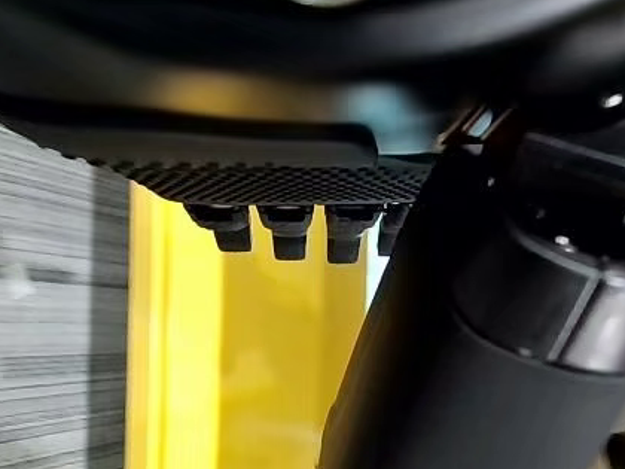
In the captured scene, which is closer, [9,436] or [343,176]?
[343,176]

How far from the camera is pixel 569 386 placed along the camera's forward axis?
0.210ft

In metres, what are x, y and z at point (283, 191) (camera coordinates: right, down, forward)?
(-0.006, -0.009, 0.101)

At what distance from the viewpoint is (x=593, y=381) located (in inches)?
2.49

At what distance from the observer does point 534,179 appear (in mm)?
62

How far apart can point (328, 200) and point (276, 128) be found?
0.147ft

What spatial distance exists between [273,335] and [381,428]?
0.55 meters

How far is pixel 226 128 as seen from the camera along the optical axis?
65 mm

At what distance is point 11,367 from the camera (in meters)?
0.54

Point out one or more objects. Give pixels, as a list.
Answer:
- yellow shelf (225, 441)

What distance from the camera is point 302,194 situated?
10.3 centimetres

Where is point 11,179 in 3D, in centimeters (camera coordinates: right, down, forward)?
(-35.7, -6.3, 55.8)

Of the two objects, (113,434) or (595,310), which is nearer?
(595,310)

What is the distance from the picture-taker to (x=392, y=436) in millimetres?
79

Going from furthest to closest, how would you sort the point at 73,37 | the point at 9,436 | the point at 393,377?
the point at 9,436 → the point at 393,377 → the point at 73,37

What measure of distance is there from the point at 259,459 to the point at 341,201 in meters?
0.58

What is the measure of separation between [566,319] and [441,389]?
0.074ft

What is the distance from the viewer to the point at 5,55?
5.5cm
